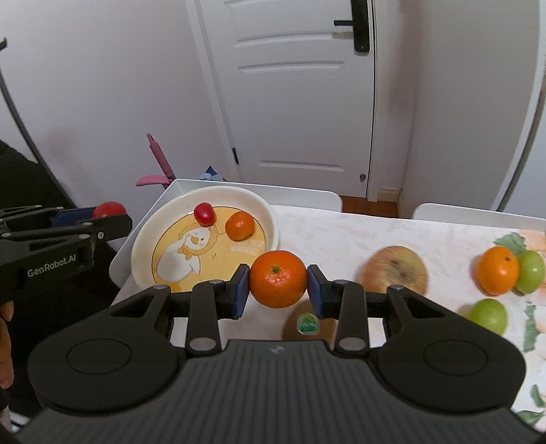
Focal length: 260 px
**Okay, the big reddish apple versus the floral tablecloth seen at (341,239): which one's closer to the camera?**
the big reddish apple

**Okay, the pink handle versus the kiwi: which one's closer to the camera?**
the kiwi

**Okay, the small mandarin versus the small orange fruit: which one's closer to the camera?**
the small mandarin

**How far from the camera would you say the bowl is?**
~32.9 centimeters

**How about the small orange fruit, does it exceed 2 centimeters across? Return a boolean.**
true

